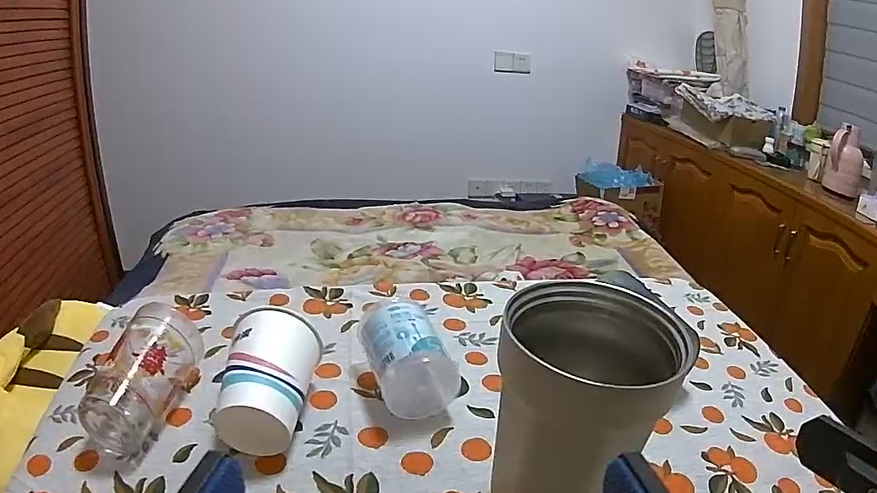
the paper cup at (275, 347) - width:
5.7 centimeters
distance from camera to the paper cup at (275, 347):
32.4 centimeters
